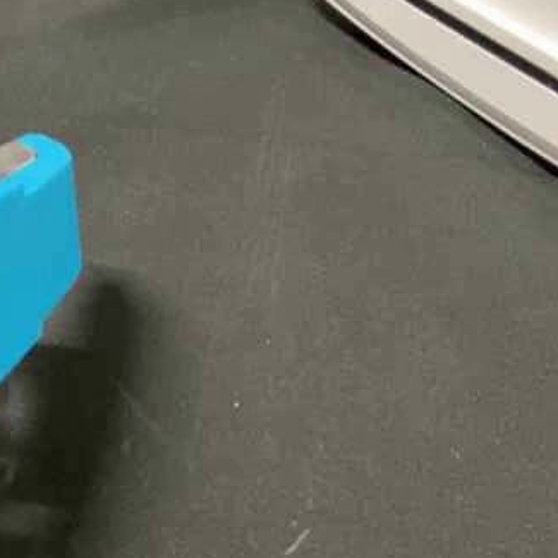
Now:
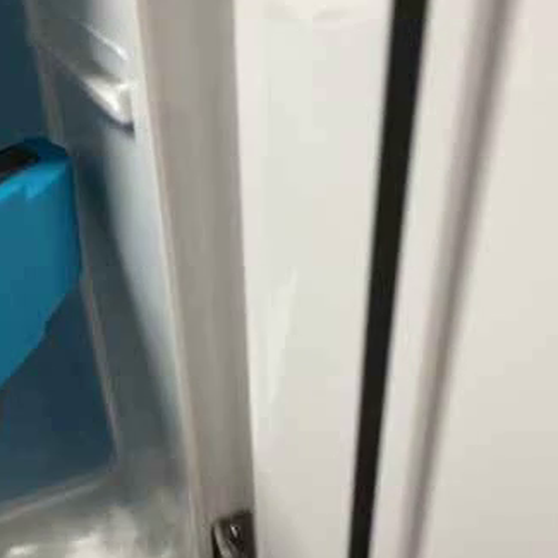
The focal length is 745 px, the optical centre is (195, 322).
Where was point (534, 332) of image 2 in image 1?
out of view
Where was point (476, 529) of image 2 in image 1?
out of view
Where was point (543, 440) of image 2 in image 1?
out of view
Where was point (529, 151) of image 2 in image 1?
out of view
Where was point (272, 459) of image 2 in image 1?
out of view
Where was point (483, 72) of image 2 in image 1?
out of view
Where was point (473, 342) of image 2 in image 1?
out of view
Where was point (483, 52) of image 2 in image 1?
out of view
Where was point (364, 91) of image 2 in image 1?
out of view
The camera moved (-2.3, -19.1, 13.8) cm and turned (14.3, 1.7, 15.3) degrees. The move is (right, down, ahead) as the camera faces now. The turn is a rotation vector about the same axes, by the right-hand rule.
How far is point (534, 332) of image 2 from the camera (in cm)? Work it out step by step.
Match in image 1: out of view, so can't triangulate
Depth by eye ≈ 11.9 cm
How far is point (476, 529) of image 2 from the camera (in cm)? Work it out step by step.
Match in image 1: out of view, so can't triangulate
Depth by eye ≈ 14.8 cm
